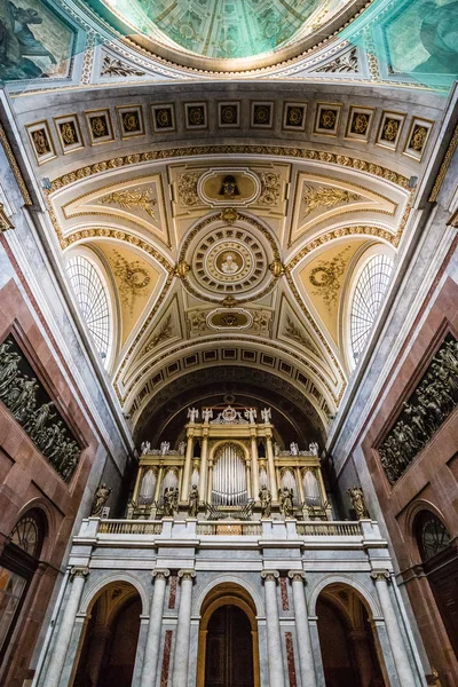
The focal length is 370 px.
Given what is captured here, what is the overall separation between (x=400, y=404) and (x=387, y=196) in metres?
5.70

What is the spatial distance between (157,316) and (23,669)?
10.9m

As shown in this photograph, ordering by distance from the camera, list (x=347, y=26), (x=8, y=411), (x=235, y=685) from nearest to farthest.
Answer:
(x=8, y=411) < (x=347, y=26) < (x=235, y=685)

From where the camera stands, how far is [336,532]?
11422 millimetres

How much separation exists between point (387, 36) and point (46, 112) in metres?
7.63

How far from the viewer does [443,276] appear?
8008mm

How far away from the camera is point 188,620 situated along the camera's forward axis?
934 cm

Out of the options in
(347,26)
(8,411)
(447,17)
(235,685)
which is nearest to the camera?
(447,17)

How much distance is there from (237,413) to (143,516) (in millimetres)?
6363

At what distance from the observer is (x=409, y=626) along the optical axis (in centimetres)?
890

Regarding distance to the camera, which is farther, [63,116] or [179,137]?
[179,137]

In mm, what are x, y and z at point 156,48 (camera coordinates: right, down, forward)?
(-1930, -7827, 9758)

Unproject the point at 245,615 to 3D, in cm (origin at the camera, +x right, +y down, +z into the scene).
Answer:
(59, 969, 1310)

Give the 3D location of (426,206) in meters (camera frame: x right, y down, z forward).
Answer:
(4.52, -3.13, 8.41)

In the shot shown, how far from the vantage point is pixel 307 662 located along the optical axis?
28.6 feet

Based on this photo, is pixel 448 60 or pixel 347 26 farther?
pixel 347 26

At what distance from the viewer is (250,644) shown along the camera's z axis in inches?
491

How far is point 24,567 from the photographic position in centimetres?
848

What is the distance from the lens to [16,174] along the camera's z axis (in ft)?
25.6

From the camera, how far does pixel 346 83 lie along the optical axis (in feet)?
28.7

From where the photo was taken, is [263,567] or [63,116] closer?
[63,116]

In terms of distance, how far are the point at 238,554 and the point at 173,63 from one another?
539 inches

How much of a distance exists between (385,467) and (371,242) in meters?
7.29
